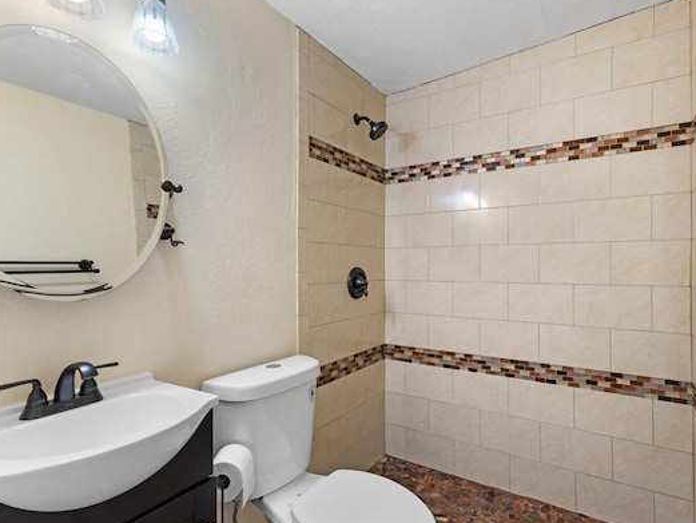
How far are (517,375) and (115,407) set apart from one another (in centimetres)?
174

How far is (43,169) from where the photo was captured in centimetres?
102

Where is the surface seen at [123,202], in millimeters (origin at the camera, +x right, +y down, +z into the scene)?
(-642, -168, 1174)

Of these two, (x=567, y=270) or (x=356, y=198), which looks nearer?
(x=567, y=270)

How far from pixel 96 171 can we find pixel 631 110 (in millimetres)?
2064

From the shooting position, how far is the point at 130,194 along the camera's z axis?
1190mm

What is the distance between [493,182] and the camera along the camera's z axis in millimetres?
2042

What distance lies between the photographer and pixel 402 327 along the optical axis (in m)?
2.36

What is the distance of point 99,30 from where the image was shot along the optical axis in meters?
1.14

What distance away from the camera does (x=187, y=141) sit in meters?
1.37

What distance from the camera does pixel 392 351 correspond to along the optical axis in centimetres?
239

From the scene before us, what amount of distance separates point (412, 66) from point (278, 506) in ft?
6.89

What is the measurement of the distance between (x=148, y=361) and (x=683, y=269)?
6.76 feet

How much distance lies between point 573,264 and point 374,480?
131 centimetres

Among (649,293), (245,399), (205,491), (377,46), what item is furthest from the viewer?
(377,46)

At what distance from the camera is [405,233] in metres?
2.36

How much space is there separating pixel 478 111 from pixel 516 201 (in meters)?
0.54

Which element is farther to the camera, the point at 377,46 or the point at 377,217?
the point at 377,217

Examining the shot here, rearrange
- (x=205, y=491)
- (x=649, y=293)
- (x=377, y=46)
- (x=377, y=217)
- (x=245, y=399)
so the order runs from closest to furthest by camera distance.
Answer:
1. (x=205, y=491)
2. (x=245, y=399)
3. (x=649, y=293)
4. (x=377, y=46)
5. (x=377, y=217)

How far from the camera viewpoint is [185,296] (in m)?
1.35

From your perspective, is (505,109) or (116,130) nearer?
(116,130)

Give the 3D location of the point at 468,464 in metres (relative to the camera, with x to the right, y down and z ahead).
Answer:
(0.66, 1.11, 2.10)

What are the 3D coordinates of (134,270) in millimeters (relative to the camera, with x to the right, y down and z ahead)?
(-620, 28, 1186)
